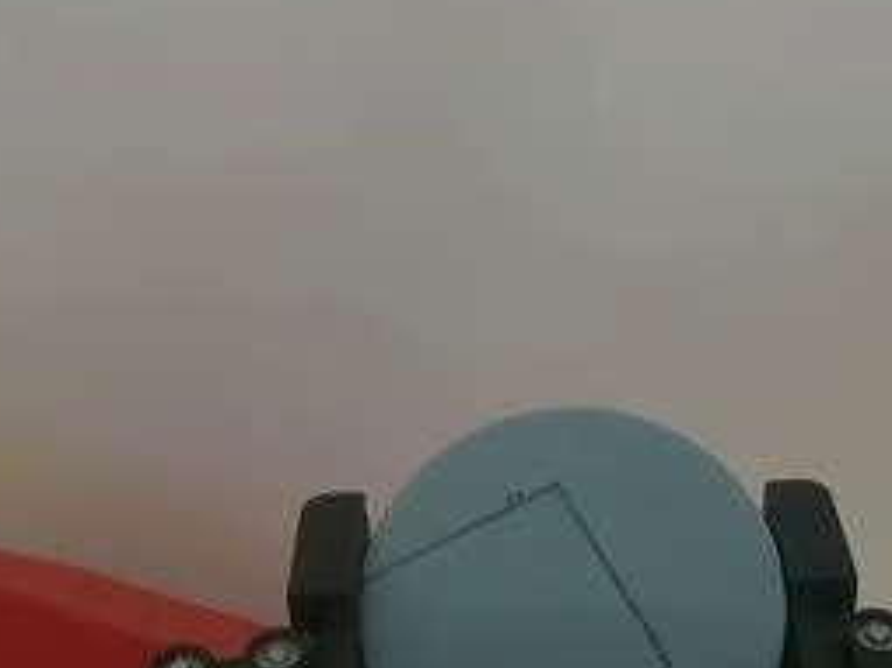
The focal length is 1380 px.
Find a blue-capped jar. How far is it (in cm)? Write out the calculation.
Position in the image: (557, 617)
Endpoints: (365, 622), (785, 609)
Apparent size = √((785 − 365)² + (622 − 609)²) = 420 px
Actual size ≈ 4.6 cm
Depth = focal length × actual size / apparent size = 1380 × 4.6 / 420 = 15.1 cm
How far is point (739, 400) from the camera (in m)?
0.352
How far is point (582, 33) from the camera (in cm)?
32.0
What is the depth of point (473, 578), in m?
0.151
